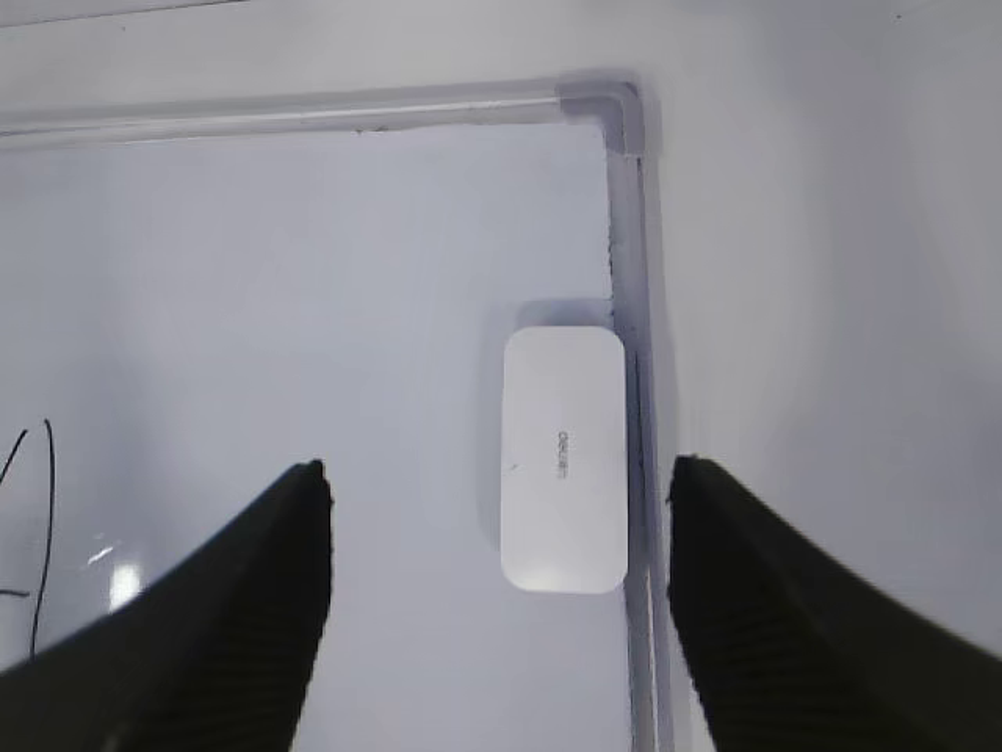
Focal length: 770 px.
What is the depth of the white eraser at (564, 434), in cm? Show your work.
Actual span ≈ 13.0 cm
Edge pixels: (564, 328), (564, 591)
Span in the image = 591 - 328 = 263 px
Distance = focal length · actual span / span in the image = 770 · 13.0 / 263 = 38.1 cm
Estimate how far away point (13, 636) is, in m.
0.42
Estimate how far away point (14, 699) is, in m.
0.06
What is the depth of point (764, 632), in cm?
8.5
